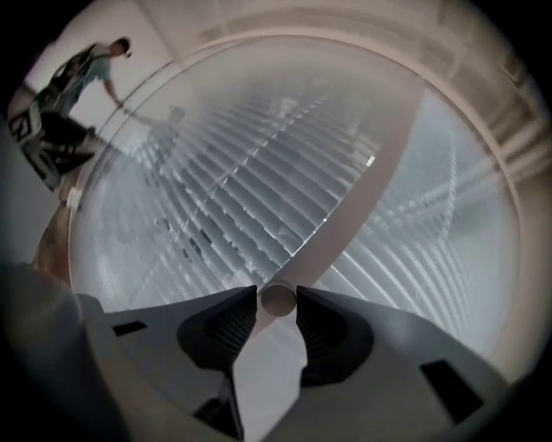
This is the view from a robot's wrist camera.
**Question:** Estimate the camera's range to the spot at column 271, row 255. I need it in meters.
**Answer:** 0.149 m

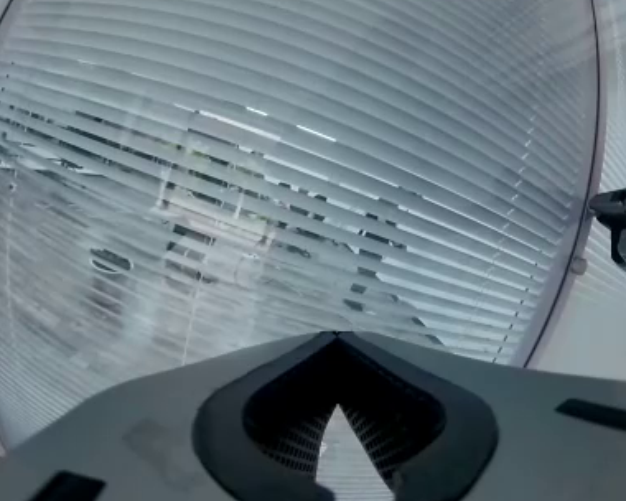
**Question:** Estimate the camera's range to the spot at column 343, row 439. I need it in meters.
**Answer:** 0.332 m

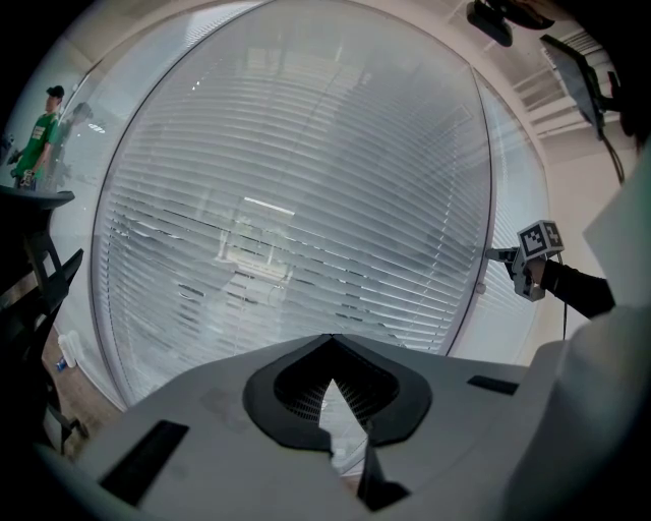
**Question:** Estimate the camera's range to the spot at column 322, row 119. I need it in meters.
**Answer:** 0.235 m

